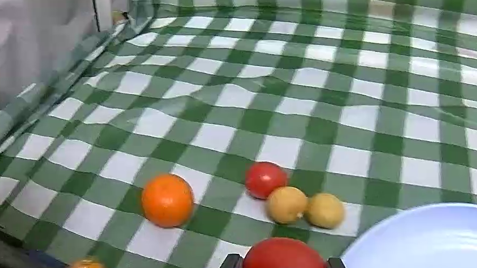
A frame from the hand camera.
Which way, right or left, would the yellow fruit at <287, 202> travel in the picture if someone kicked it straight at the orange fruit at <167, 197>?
left

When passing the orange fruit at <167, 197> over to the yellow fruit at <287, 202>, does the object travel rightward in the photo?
yes

